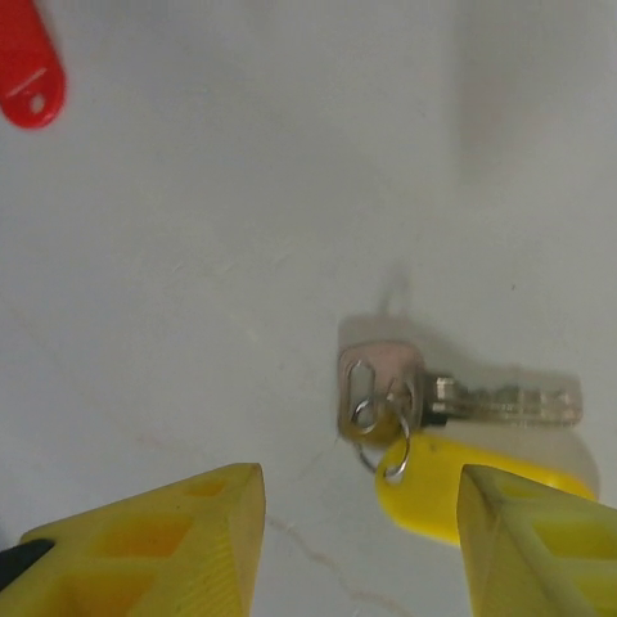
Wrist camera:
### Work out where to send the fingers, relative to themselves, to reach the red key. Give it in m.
left: 0.094 m, then up: 0.078 m, then forward: 0.081 m

